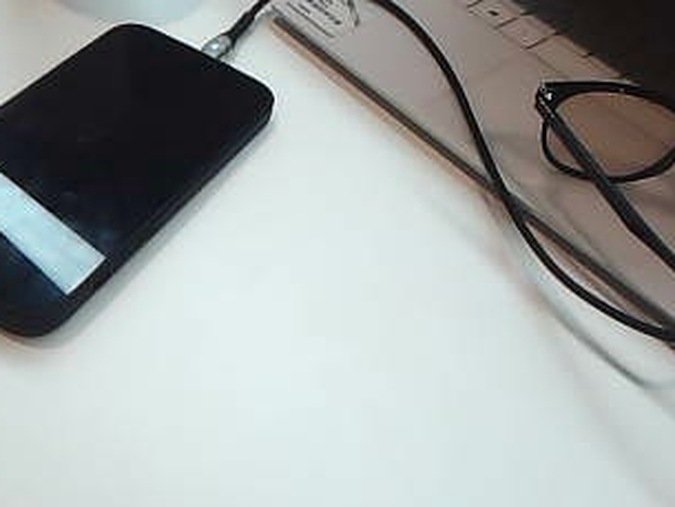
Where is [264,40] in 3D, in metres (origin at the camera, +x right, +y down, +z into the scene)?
(-0.034, -0.097, 0.465)

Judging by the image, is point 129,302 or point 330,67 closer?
point 129,302

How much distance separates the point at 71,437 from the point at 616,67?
0.32 m

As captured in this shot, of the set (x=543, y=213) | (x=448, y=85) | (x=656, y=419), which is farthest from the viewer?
(x=448, y=85)

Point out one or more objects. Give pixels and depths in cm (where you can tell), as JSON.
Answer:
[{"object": "thin black cable", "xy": [476, 145]}, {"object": "black phone", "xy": [71, 176], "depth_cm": 36.7}]

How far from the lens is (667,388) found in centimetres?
36.8

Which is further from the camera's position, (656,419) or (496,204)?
(496,204)

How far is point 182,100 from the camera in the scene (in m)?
0.41

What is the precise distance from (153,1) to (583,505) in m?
0.29

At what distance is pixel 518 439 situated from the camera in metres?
0.34

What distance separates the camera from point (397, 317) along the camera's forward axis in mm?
365

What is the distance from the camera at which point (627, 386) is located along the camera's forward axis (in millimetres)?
365

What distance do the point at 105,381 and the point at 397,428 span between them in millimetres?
97

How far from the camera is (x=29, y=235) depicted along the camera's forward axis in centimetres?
34.3

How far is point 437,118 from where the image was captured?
17.30 inches

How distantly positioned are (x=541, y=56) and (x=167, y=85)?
181 mm

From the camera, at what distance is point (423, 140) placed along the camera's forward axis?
1.434 ft

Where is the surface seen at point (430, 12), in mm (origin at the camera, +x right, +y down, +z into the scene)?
(44, -115, 495)
